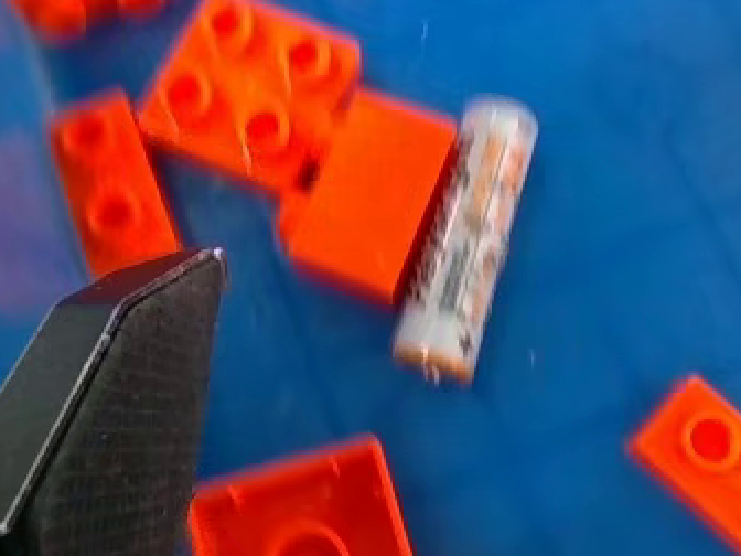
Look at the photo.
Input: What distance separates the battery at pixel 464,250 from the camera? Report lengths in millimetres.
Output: approximately 151 mm
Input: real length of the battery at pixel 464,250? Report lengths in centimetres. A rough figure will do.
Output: approximately 5 cm
